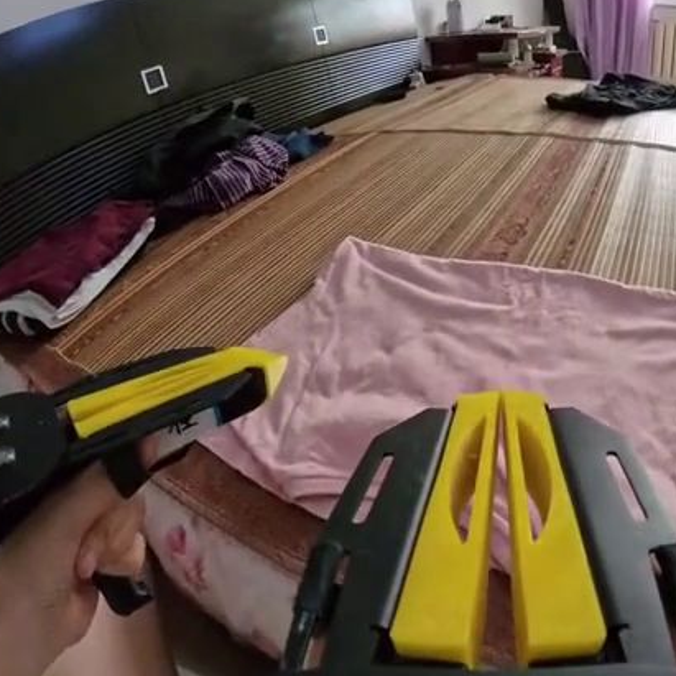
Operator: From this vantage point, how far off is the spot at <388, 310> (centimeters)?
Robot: about 145.2 centimeters
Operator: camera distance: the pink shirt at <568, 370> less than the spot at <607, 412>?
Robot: no
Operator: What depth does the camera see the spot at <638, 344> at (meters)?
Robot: about 1.046 meters
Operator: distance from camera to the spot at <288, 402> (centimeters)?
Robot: about 123.8 centimeters
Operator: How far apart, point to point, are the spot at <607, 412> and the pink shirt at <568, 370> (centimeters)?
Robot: about 16.8 centimeters
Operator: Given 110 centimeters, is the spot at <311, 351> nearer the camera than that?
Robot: no
